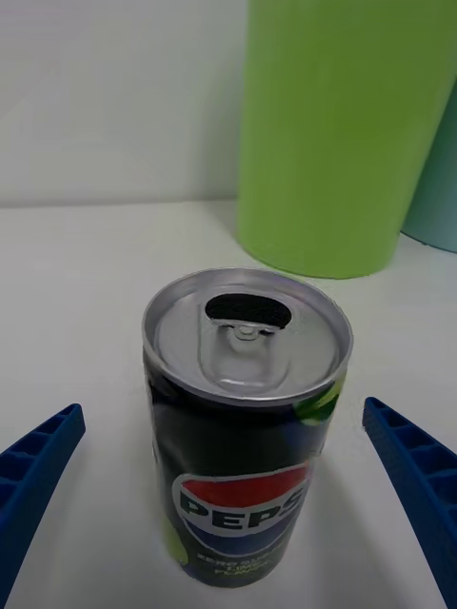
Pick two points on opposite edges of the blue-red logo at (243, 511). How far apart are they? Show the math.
Physical span ≈ 3.7 cm
Opposite edges: (182, 518), (300, 506)
Span in pixels = sqrt((300 - 182)^2 + (518 - 506)^2) = 119 px
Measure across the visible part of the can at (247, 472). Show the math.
Physical span ≈ 10.9 cm
Opposite edges: (247, 269), (247, 584)
Span in pixels = 584 - 269 = 315 px
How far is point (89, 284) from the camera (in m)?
0.292
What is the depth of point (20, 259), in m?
0.321
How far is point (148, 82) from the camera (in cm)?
36.5
